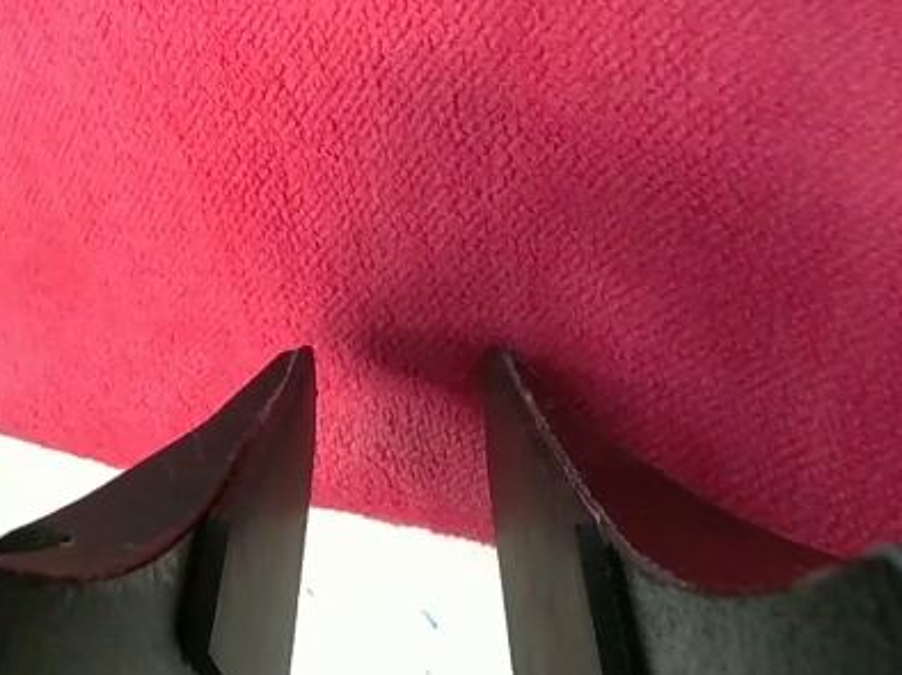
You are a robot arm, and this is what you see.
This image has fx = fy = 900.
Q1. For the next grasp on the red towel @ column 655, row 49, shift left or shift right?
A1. right

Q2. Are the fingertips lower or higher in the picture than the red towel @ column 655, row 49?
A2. lower

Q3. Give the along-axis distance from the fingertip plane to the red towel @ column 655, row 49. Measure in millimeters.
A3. 14

